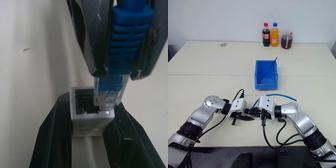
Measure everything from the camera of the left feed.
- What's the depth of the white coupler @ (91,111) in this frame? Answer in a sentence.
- In this image, the depth of the white coupler @ (91,111) is roughly 67 mm.
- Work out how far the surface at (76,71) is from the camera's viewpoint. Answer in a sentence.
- The distance between the lens and the surface at (76,71) is 119 mm.
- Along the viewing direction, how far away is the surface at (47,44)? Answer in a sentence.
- By my estimate, the surface at (47,44) is 130 mm from the camera.
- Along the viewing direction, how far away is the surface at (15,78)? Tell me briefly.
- The surface at (15,78) sits 109 mm from the camera.
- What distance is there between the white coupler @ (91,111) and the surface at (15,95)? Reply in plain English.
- Straight-line distance, the white coupler @ (91,111) to the surface at (15,95): 66 mm.
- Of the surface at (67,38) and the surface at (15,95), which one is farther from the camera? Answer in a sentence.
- Of the surface at (15,95) and the surface at (67,38), the one sitting further away is the surface at (67,38).
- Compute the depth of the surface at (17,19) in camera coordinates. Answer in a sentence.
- The surface at (17,19) has a depth from the camera of 142 mm.
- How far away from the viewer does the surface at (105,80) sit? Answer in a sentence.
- The surface at (105,80) lies at roughly 57 mm from the camera.
